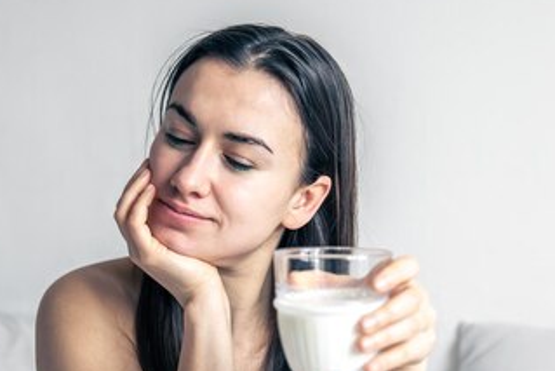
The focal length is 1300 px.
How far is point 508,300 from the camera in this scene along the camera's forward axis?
262cm

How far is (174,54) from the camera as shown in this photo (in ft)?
8.79

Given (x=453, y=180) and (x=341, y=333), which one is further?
(x=453, y=180)

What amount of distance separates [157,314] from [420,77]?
3.12 feet

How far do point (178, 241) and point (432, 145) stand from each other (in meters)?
1.01

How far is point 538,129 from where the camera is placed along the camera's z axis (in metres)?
2.58

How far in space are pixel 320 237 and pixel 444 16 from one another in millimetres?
830

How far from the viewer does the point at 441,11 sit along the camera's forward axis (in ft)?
8.52

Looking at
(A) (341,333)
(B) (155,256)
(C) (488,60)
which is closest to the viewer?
(A) (341,333)

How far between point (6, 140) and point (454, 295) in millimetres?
1009

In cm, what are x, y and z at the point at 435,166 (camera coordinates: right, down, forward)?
(31, -4, 261)

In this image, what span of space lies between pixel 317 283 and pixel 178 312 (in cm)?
55

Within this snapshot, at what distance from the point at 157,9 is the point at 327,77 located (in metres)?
0.94

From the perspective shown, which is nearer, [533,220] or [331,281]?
[331,281]

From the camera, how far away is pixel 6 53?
9.10ft

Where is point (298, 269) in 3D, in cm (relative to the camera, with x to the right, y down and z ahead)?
(2, 9, 137)

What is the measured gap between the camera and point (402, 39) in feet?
8.57

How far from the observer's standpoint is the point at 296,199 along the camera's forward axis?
184cm

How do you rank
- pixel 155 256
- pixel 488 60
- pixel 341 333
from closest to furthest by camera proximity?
pixel 341 333
pixel 155 256
pixel 488 60

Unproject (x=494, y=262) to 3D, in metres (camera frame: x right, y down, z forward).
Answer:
(0.43, 0.15, 2.61)

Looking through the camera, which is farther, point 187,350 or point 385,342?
point 187,350

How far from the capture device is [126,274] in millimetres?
1952

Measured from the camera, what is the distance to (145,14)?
8.90 feet
